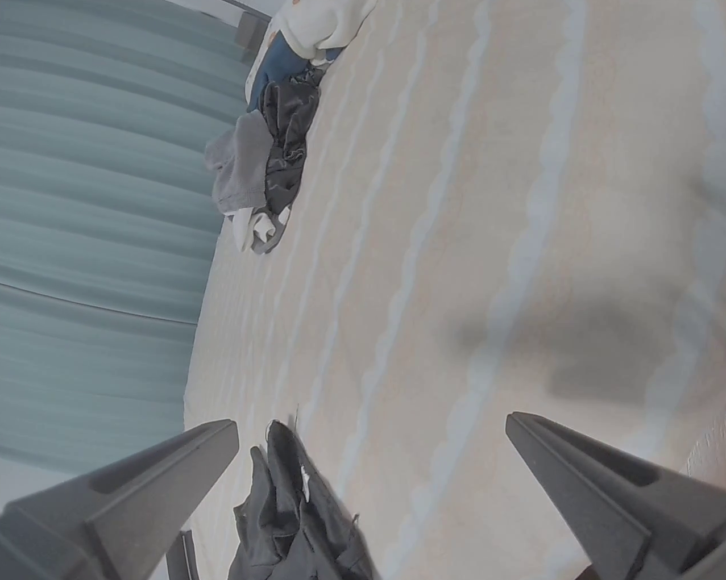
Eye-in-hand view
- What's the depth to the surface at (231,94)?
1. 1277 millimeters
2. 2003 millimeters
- 1
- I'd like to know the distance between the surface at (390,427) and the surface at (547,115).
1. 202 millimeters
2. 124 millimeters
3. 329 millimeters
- 1
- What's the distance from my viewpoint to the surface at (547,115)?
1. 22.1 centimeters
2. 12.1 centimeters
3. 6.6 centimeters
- 2
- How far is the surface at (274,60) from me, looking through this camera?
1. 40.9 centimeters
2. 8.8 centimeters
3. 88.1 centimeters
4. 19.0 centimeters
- 1
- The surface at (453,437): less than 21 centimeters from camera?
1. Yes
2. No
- 1
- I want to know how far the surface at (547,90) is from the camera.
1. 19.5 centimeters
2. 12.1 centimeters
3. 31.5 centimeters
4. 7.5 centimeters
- 2
